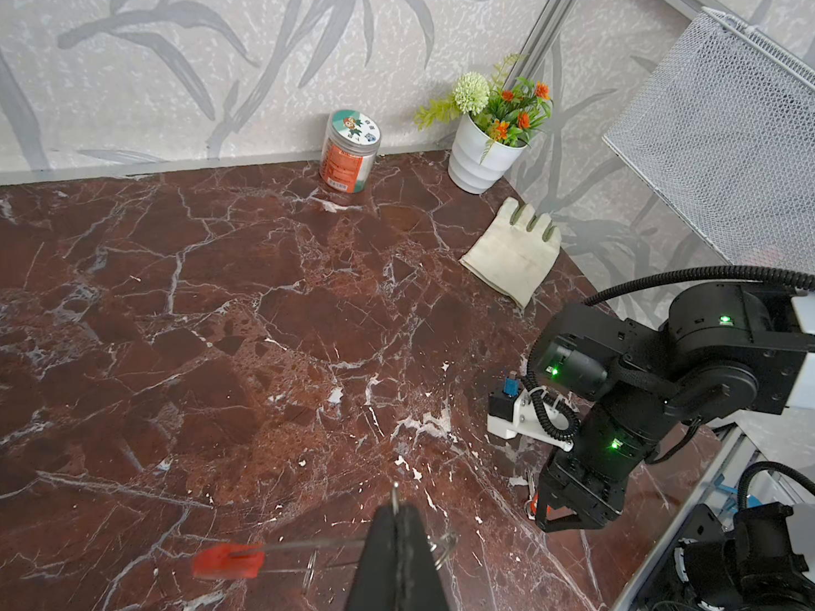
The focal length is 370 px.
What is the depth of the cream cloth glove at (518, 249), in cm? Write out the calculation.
Physical size ≈ 13.2 cm
Edges: (488, 228), (549, 271)
Size in the image = √((549 − 488)² + (271 − 228)²) = 75 px
Distance from the camera = focal length × physical size / size in the image = 370 × 13.2 / 75 = 65.1 cm
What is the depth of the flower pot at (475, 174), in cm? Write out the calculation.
Physical size ≈ 10.6 cm
Edges: (452, 145), (503, 173)
Size in the image = √((503 − 452)² + (173 − 145)²) = 58 px
Distance from the camera = focal length × physical size / size in the image = 370 × 10.6 / 58 = 67.6 cm
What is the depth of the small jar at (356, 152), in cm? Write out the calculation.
Physical size ≈ 8.1 cm
Edges: (323, 146), (375, 156)
Size in the image = √((375 − 323)² + (156 − 146)²) = 53 px
Distance from the camera = focal length × physical size / size in the image = 370 × 8.1 / 53 = 56.5 cm
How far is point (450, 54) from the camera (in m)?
0.68
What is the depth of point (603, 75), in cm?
68.3
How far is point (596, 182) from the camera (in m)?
0.74
